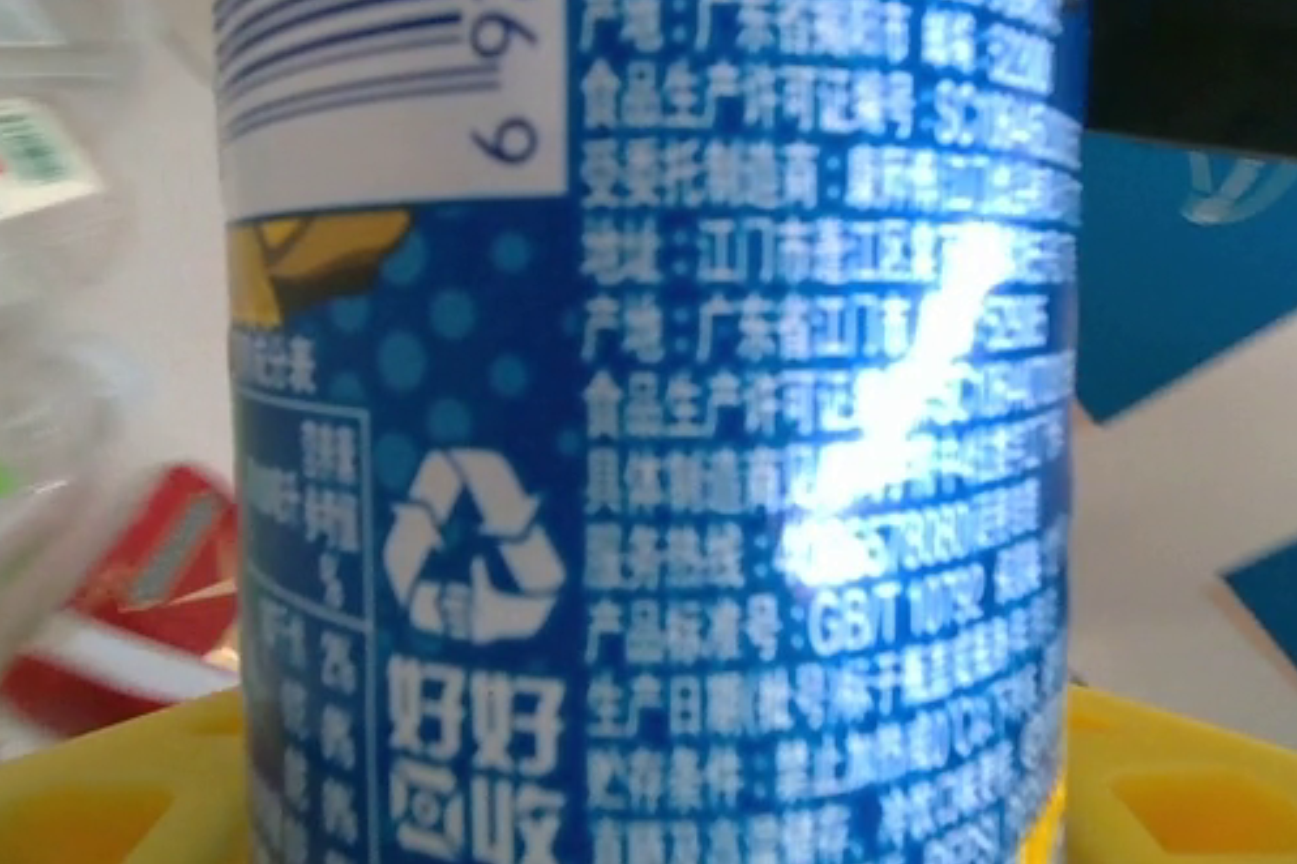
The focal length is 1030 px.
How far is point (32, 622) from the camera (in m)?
0.247
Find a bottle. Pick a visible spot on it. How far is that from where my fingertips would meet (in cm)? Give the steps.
Where the fingertips would meet: at (647, 717), depth ≈ 9.4 cm
Bottle: at (648, 35), depth ≈ 5.1 cm
Ahead = object depth − fingertip depth = 5.1 − 9.4 = -4.3 cm
Right of the fingertips ≈ -0.1 cm
Down from the fingertips ≈ -5.0 cm
Distance = √(ahead² + right² + down²) = √((-4.3)² + (-0.1)² + (-5.0)²) = 6.6 cm
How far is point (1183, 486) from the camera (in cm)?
66.0
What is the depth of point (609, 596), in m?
0.050
